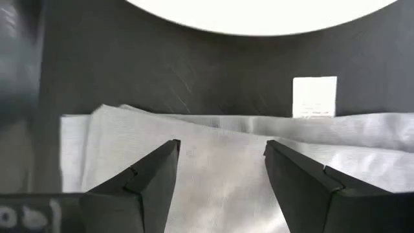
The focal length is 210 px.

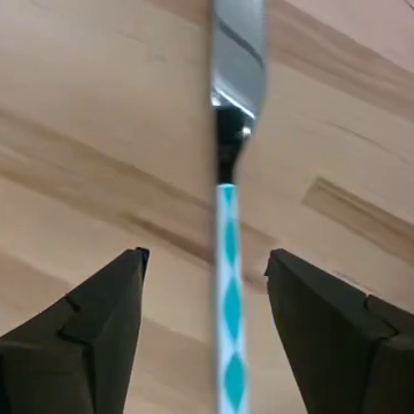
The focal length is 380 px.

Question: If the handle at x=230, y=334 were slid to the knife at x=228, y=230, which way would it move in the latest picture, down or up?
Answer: up

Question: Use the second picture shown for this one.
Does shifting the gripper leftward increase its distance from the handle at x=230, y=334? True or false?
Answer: true

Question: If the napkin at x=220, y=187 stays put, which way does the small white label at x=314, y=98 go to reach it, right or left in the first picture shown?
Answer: left

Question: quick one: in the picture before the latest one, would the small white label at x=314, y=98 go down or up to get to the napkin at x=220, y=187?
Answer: down

